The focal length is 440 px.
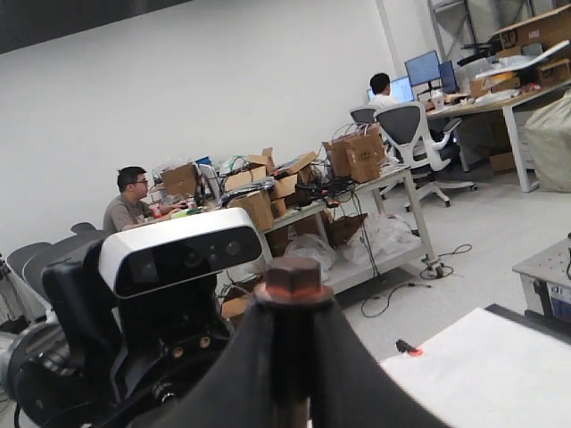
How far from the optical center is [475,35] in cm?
497.8

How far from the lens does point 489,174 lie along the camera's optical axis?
416.9 cm

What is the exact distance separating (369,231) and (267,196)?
2.717 ft

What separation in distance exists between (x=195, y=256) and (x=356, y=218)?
282.9 cm

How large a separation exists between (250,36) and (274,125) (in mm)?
829

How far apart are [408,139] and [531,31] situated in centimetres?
131.4

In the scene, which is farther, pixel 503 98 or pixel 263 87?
pixel 263 87

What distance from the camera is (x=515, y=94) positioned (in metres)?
3.400

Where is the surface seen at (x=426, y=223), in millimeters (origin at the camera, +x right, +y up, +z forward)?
(1096, -232, 3514)

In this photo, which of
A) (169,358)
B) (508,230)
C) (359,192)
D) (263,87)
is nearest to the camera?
(169,358)

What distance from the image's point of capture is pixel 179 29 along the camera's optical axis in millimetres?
3795

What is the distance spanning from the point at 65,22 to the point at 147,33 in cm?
61.8

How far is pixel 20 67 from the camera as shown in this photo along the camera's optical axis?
3.445m

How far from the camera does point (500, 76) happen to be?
349.1 centimetres

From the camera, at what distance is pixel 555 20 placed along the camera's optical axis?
133.21 inches

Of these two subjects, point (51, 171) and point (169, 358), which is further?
point (51, 171)

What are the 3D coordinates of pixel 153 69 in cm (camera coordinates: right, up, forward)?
(-116.2, 107.0, 375.8)

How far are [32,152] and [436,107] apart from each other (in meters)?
3.581

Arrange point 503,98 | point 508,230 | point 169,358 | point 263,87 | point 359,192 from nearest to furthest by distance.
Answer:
point 169,358
point 359,192
point 508,230
point 503,98
point 263,87

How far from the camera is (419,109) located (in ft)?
11.580

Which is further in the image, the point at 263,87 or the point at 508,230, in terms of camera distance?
the point at 263,87

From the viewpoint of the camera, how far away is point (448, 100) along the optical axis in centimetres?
420.3

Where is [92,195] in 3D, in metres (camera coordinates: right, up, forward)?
(-1.644, -0.011, 3.664)
